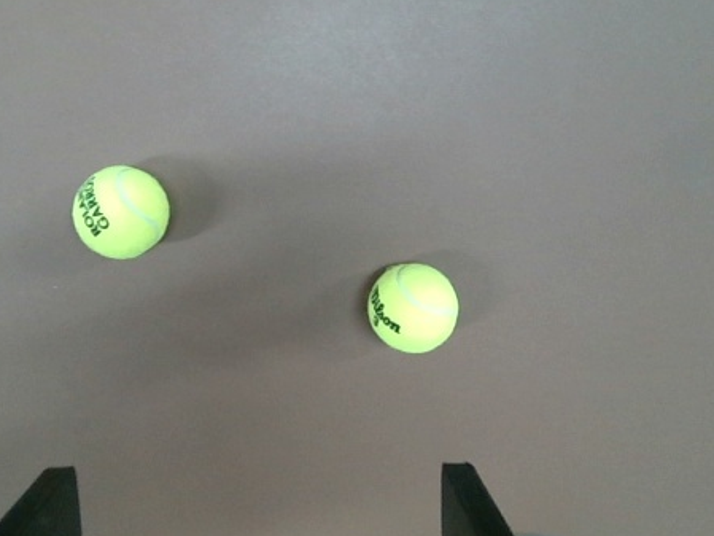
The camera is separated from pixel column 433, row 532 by 22.6 inches.
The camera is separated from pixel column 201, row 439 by 20.7 inches.
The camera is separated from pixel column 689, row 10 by 18.6 inches.
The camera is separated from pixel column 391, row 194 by 19.2 inches.
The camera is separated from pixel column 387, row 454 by 21.6 inches.
